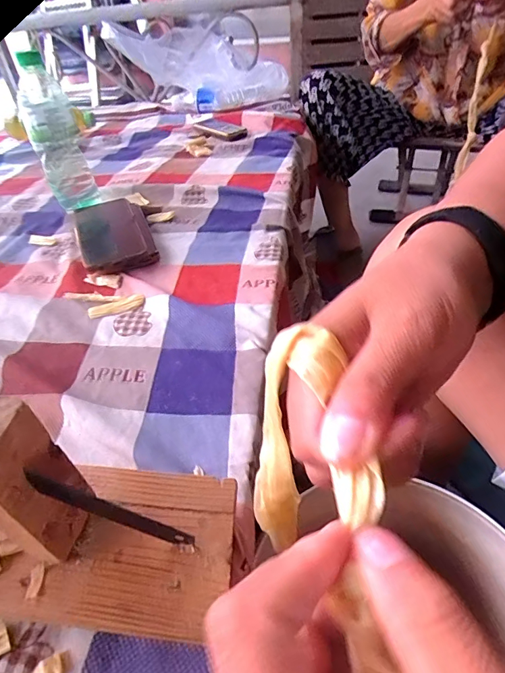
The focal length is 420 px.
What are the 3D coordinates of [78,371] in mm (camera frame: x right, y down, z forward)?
(-166, 34, 401)

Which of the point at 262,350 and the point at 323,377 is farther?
the point at 262,350

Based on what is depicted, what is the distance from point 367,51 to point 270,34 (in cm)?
143.7

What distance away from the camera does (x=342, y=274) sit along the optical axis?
1.192 m

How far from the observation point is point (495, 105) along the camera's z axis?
3.563 ft

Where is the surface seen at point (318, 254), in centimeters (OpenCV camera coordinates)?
(17.8, -22.1, 114.2)

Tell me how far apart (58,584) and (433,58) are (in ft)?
4.152

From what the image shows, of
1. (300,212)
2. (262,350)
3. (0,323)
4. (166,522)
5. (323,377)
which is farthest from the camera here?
(300,212)

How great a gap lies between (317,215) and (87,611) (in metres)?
1.035

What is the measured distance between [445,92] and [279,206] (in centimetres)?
75.7

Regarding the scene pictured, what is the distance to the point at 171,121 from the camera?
1.004 m

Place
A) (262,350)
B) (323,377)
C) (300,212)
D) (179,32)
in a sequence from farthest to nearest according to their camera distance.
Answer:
(179,32) → (300,212) → (262,350) → (323,377)

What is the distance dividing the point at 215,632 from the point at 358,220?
1.581m

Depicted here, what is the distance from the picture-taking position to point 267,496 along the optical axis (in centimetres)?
23.0

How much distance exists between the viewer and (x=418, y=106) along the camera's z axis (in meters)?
1.131

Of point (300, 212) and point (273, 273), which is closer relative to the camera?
point (273, 273)

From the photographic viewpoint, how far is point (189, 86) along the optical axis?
3.369 feet

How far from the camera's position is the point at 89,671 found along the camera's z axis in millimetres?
228

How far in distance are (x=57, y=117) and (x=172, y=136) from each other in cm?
39.7

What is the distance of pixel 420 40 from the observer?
3.338 ft

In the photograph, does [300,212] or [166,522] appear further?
[300,212]

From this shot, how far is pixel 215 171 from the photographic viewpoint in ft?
2.474

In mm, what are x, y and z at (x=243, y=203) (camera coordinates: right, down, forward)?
(-14, -200, 639)
